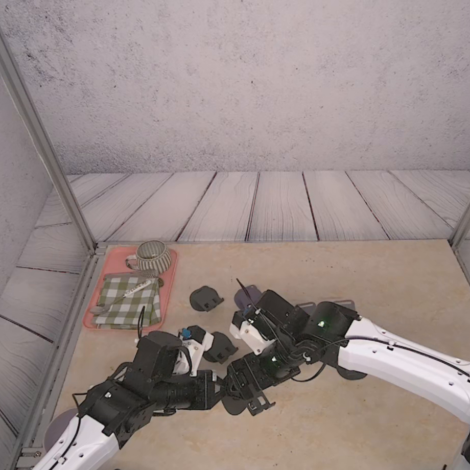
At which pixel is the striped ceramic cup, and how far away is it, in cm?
(155, 257), 110.3 cm
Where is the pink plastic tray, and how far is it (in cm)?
(114, 261), 120.4 cm
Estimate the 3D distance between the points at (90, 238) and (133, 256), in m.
0.23
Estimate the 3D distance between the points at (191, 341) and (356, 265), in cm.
66.6
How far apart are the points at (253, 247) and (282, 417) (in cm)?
55.3
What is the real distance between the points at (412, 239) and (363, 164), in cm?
35.1
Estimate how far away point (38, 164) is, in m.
1.00
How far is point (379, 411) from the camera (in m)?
0.89
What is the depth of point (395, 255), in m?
1.21
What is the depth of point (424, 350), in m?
0.49
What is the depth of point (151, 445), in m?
0.84
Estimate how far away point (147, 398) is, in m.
0.57
